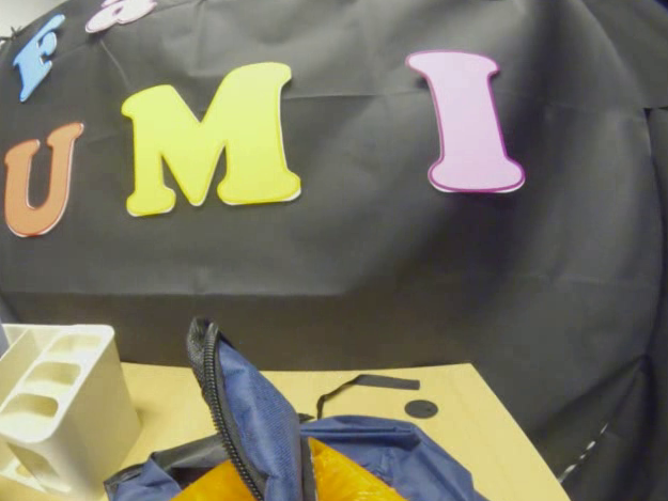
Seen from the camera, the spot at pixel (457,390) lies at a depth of 54 cm.
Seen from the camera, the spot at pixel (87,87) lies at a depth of 59 cm.
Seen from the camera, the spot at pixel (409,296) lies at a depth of 59 cm.
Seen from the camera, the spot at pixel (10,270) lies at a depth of 63 cm.
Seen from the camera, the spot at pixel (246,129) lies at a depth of 58 cm.
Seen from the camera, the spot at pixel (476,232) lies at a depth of 55 cm.
